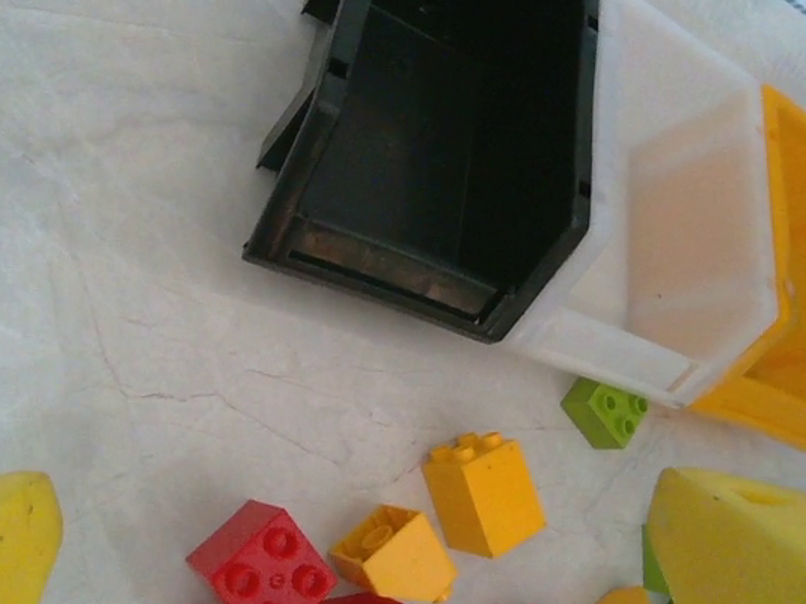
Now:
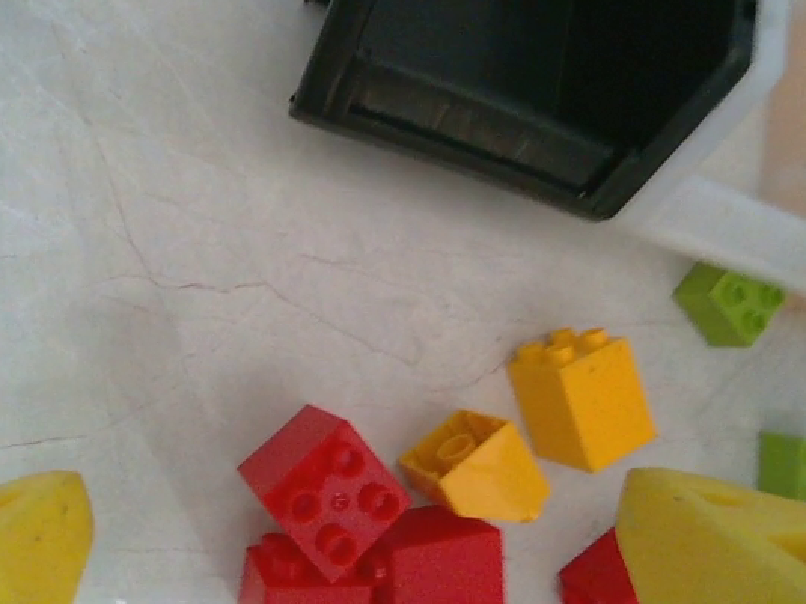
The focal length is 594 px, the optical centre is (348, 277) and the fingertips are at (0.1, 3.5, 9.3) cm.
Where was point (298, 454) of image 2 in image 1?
[242, 538]
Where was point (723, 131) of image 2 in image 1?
[576, 276]
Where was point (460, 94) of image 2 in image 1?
[378, 245]
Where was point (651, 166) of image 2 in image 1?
[526, 301]
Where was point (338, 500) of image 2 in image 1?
[275, 580]
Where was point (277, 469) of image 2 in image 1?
[223, 552]
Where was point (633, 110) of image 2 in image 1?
[512, 258]
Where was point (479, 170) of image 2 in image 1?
[396, 303]
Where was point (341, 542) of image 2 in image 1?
out of view
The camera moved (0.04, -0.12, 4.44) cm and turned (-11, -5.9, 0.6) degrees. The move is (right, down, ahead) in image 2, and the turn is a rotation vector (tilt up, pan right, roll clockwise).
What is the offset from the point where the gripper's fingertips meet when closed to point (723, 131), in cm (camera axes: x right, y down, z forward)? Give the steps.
In image 1: (576, 276)
Lens distortion: small
With the camera's turn undone = (576, 276) rotated by (11, 5.9, -0.6) degrees = (654, 155)
Shift in x = 654 − 723 = -69 px
Pixels from centre = 654 − 348 = 306 px
Depth = (focal length × move right − pixels from centre × move ahead) / shift = (594 × 0.04 − 306 × 4.44) / (-69) = (23.76 − 1358.64) / (-69) = -1334.88 / (-69) = 19.3 cm
Right of the camera ≈ 12.3 cm
Down from the camera ≈ -4.8 cm
From the fingertips = (right, down, depth) − fingertips = (12.3, -4.8, 19.3) − (0.1, 3.5, 9.3) = (12.2, -8.3, 10.0) cm
Is that point where the fingertips would close? no
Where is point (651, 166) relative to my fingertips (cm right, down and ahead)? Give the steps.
In image 1: (526, 301)
Lens distortion: small
With the camera's turn undone = (526, 301) rotated by (11, 5.9, -0.6) degrees = (597, 183)
Shift in x = 597 − 651 = -54 px
Pixels from centre = 597 − 348 = 249 px
Depth = (focal length × move right − pixels from centre × move ahead) / shift = (594 × 0.04 − 249 × 4.44) / (-54) = (23.76 − 1105.56) / (-54) = -1081.8 / (-54) = 20.0 cm
Right of the camera = (x − centre x) × depth / focal length = (651 − 348) × 20.0 / 594 = 10.2 cm
Down from the camera = (y − centre y) × depth / focal length = (166 − 277) × 20.0 / 594 = -3.7 cm
From the fingertips = (right, down, depth) − fingertips = (10.2, -3.7, 20.0) − (0.1, 3.5, 9.3) = (10.1, -7.2, 10.7) cm
Is that point where the fingertips would close? no
